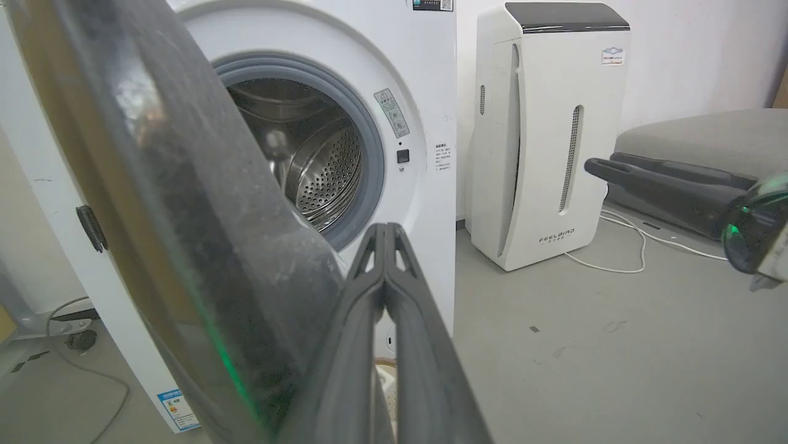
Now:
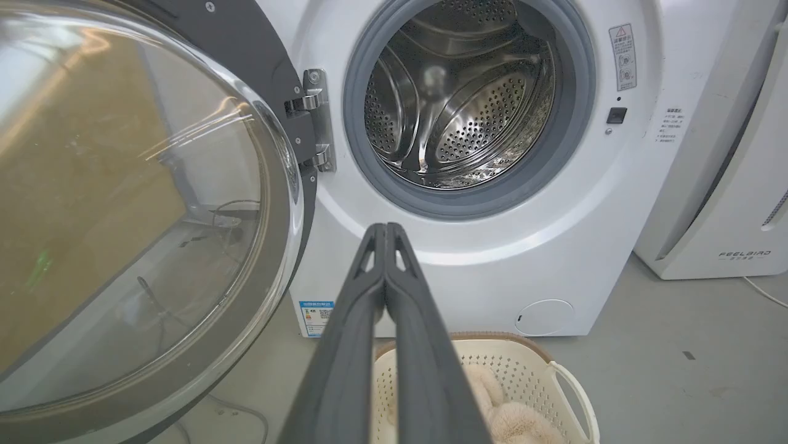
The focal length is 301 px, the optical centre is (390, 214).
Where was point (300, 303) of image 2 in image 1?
[159, 397]
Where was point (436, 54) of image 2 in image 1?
[270, 120]
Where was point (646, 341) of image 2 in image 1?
[501, 327]
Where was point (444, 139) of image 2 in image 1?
[301, 192]
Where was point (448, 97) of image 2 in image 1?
[293, 155]
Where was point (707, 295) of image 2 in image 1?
[541, 275]
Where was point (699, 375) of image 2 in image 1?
[543, 342]
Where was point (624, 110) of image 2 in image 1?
[407, 151]
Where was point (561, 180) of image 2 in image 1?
[379, 213]
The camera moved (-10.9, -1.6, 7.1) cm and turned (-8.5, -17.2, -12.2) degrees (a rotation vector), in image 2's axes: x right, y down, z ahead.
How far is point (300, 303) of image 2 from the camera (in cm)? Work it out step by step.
Match in image 1: (159, 397)
Lens distortion: too large to triangulate
Depth by eye ≈ 58.2 cm
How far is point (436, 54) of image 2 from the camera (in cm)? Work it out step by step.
Match in image 1: (270, 120)
Lens distortion: small
Without the rotation = (270, 120) rotated by (8.5, 17.2, 12.2) degrees = (388, 62)
Disparity in x = 388 - 436 = -48 px
Pixels from centre = 388 - 390 = -2 px
Depth = (focal length * move right - pixels from centre * move ahead) / disparity = (301 * (-10.9) - (-2) * 7.1) / (-48) = (-3280.9 - (-14.2)) / (-48) = -3266.7 / (-48) = 68.1 cm
